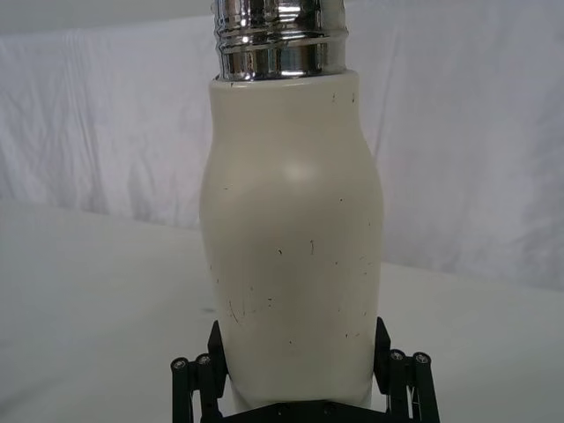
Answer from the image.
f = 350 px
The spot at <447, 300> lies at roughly 0.37 m from the camera.
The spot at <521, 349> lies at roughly 0.30 m from the camera.
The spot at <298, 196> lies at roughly 0.10 m from the camera.
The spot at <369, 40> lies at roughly 0.41 m from the camera.
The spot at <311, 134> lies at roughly 0.10 m from the camera.
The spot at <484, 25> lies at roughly 0.37 m from the camera.
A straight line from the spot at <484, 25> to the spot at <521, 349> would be 0.33 m long.
